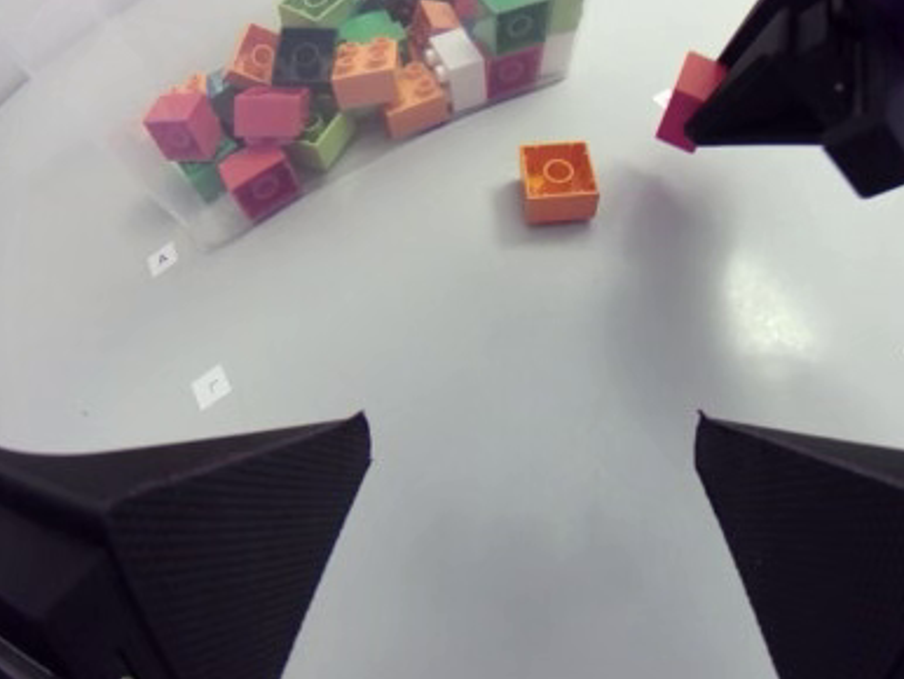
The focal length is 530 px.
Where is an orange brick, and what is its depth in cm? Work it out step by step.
Position in the image: (558, 179)
Edge pixels: (521, 187), (596, 180)
Apparent size = √((596 − 521)² + (187 − 180)²) = 75 px
Physical size ≈ 3.4 cm
Depth = focal length × physical size ÷ apparent size = 530 × 3.4 ÷ 75 = 24.0 cm
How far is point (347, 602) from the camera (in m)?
0.169
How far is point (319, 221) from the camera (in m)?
0.243
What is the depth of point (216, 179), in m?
0.192
